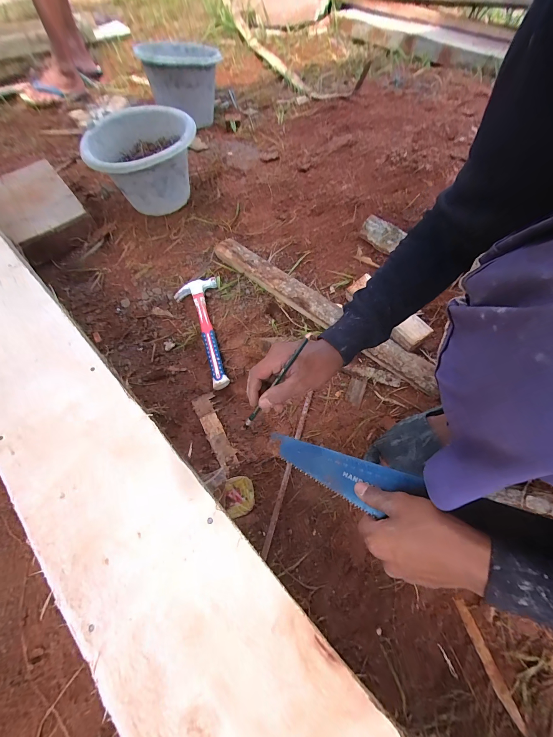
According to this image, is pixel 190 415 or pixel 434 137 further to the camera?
pixel 434 137

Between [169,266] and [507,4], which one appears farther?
[507,4]

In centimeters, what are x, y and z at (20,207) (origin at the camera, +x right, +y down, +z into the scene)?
(-63.9, -40.1, 72.5)

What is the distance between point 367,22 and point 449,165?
1641 millimetres

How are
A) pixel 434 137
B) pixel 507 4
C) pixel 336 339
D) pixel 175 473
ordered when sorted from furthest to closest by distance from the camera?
pixel 507 4
pixel 434 137
pixel 336 339
pixel 175 473

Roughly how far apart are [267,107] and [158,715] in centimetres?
165.0

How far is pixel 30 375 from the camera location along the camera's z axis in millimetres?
425

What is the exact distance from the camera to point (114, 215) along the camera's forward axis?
2.490 ft

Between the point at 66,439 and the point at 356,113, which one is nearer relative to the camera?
the point at 66,439

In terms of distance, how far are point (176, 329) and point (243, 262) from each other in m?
0.22

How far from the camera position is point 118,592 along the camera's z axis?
0.965ft

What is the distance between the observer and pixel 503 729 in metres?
0.35

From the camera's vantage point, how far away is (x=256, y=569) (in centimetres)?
29.0

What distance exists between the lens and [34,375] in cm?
42.4

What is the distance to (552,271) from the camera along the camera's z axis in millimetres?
107

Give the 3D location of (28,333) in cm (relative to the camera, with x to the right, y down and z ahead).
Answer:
(-38.8, -5.5, 45.6)

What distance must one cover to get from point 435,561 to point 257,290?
1.886 feet

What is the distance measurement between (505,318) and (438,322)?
53.6 cm

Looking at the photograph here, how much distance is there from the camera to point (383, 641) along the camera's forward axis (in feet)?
1.28

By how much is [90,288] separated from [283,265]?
46.9cm

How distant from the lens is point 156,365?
623mm

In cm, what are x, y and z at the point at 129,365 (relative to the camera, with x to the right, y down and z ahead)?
(-31.4, -0.6, 62.3)

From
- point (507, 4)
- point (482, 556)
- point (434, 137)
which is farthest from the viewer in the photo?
point (507, 4)
